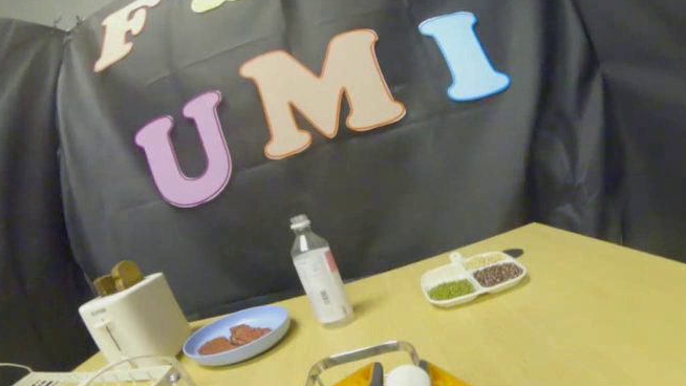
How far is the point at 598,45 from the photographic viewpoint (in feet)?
2.151

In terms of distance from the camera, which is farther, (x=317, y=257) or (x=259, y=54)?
(x=259, y=54)

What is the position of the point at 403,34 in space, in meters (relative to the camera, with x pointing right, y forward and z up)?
(0.133, 0.793, 0.476)

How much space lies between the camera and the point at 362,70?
806mm

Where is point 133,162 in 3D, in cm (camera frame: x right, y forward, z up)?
(-62.7, 88.3, 12.4)

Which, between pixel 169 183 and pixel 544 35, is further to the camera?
pixel 169 183

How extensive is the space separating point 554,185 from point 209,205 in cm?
86.7

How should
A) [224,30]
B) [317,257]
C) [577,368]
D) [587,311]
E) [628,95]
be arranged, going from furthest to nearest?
[224,30] > [628,95] > [317,257] > [587,311] > [577,368]

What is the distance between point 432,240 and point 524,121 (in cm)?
39.8

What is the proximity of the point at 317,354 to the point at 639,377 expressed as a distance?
380 mm

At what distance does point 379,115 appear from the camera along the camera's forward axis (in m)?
0.802

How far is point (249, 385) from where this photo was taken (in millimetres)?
360

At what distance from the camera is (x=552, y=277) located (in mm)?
424

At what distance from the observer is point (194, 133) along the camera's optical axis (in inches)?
33.99

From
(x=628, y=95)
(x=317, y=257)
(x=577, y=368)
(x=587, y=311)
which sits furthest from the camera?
(x=628, y=95)

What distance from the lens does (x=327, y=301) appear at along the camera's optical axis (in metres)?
0.472

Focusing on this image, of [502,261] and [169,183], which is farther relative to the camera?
[169,183]

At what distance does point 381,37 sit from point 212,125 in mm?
501

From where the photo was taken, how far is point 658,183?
576mm

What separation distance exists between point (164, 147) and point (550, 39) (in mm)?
1083

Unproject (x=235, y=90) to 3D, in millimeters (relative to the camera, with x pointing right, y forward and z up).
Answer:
(-292, 848, 312)

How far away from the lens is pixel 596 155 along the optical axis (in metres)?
0.666

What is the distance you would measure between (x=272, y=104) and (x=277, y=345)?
63.9 centimetres
